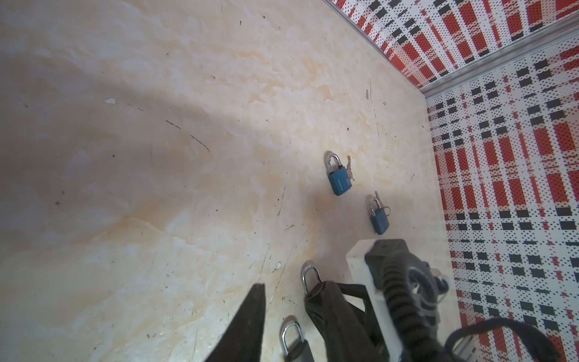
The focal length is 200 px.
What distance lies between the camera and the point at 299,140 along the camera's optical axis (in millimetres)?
303

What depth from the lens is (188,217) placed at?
0.640 ft

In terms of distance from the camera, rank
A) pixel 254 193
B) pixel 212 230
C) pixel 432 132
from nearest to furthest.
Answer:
pixel 212 230, pixel 254 193, pixel 432 132

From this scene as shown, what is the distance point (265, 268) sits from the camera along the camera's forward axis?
235mm

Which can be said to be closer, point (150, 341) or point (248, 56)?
point (150, 341)

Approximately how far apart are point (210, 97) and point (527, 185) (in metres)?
0.801

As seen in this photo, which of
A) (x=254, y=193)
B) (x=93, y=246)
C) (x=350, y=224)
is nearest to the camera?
(x=93, y=246)

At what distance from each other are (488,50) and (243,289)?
86.9 cm

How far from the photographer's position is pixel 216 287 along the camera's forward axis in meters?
0.199

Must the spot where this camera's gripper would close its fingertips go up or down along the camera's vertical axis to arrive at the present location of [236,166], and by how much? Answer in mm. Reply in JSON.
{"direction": "up", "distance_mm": 64}

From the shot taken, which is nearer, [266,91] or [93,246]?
[93,246]

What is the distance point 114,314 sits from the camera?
0.503 feet

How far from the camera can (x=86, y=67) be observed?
0.167 meters

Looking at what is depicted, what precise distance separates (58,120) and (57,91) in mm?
22

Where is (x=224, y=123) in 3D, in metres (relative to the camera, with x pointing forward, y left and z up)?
(0.234, 0.080, 0.059)

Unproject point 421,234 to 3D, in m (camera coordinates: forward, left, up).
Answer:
(0.507, -0.318, -0.130)

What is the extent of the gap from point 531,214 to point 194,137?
2.678ft

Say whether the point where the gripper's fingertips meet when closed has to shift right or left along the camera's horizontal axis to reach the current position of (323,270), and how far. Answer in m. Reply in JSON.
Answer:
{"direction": "right", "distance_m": 0.042}

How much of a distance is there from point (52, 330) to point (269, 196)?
0.624ft

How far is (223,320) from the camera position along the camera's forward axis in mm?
199

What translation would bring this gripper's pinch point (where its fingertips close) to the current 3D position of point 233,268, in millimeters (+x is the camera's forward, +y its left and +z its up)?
(119, 62, -36)

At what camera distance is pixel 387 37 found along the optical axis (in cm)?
57.1

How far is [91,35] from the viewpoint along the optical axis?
17.3cm

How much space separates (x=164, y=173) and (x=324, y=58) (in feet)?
1.079

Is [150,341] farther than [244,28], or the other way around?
[244,28]

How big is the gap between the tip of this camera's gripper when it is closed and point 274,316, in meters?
0.168

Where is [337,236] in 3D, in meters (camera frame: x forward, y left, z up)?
(0.318, -0.068, -0.084)
